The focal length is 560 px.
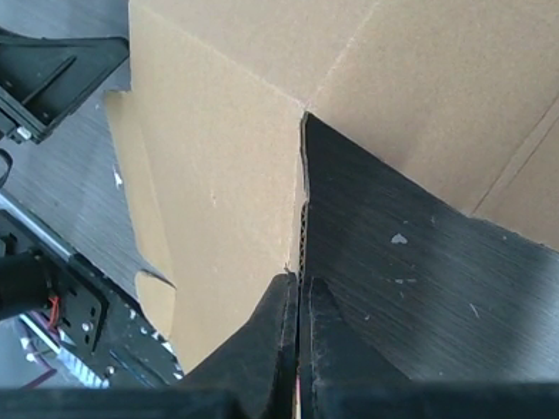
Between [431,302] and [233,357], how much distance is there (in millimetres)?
291

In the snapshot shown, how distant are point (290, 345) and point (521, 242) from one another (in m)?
0.264

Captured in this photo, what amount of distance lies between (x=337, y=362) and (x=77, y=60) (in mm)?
355

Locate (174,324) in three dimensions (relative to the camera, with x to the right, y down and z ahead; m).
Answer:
(-0.092, 0.102, 0.498)

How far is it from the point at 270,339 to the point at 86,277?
510 millimetres

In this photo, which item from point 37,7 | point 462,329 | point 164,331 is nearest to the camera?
point 462,329

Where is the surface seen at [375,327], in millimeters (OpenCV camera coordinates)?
(67, 82, 385)

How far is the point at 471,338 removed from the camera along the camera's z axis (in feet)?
1.136

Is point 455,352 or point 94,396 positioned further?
point 455,352

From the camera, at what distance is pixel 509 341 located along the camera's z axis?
0.332 metres

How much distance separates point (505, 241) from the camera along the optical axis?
0.324m

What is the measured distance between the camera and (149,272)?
51.6 centimetres

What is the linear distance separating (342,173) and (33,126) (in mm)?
209

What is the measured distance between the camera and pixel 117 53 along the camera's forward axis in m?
0.391

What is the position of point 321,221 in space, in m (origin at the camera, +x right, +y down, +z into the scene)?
(0.030, 0.009, 0.398)

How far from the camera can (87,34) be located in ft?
1.687

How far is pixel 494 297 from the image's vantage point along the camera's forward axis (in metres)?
0.334

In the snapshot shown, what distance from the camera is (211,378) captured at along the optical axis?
8.0cm

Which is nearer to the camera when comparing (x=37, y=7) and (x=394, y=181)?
(x=394, y=181)

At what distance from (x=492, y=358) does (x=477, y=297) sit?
40 mm

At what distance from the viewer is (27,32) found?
566 millimetres

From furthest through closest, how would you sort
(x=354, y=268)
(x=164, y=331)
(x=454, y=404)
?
(x=164, y=331)
(x=354, y=268)
(x=454, y=404)

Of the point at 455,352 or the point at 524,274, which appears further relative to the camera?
the point at 455,352
